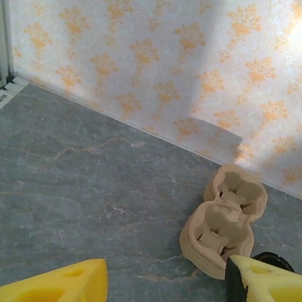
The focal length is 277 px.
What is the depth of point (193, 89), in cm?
56.8
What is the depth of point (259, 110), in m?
0.57
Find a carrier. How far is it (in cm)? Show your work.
Pixel: (224, 221)
Edge pixels: (199, 206), (254, 238)
Size in the image = sqrt((254 - 199)**2 + (238 - 206)**2) = 64 px
True size ~ 10.4 cm
Depth = focal length * true size / size in the image = 277 * 10.4 / 64 = 45.0 cm
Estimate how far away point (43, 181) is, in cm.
47.6
